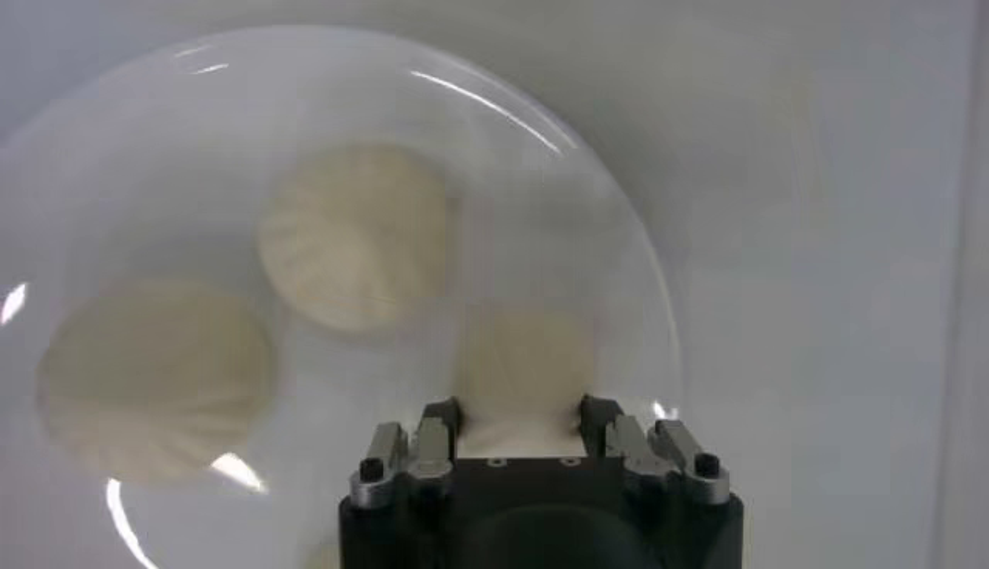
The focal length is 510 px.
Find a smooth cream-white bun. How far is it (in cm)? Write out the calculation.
Pixel: (156, 368)
Edges: (155, 280), (155, 481)
Size in pixels = 481 − 280 = 201 px
Physical size ≈ 8.3 cm
Depth = focal length × physical size ÷ size in pixels = 510 × 8.3 ÷ 201 = 21.1 cm
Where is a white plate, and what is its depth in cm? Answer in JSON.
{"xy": [142, 170], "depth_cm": 20.5}
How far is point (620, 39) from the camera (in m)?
0.26
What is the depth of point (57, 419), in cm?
20.0
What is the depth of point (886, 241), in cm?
29.9
